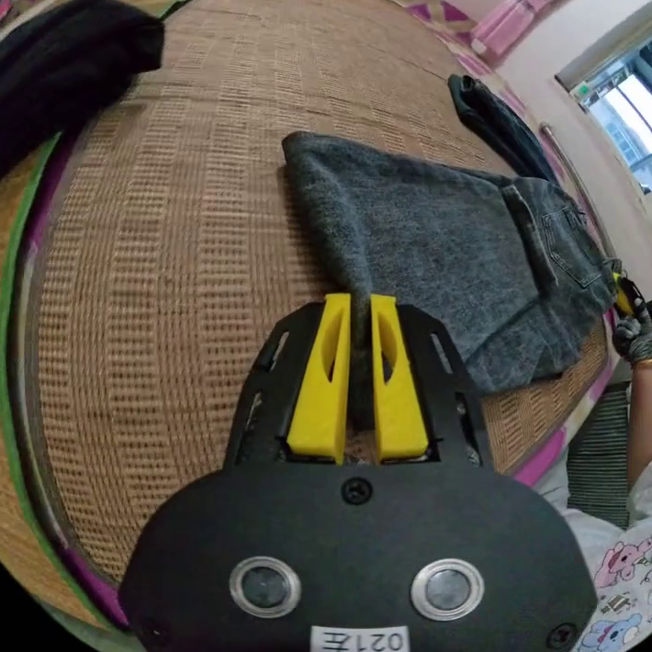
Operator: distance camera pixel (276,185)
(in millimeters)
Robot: 196 millimeters or so.
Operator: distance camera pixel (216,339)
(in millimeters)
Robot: 161 millimeters or so.
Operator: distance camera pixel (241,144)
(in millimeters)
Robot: 192 millimeters or so.
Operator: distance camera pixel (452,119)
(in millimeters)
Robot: 334 millimeters or so.
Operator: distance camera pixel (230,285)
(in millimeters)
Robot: 170 millimeters or so.
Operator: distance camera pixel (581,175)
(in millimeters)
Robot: 672 millimeters or so.
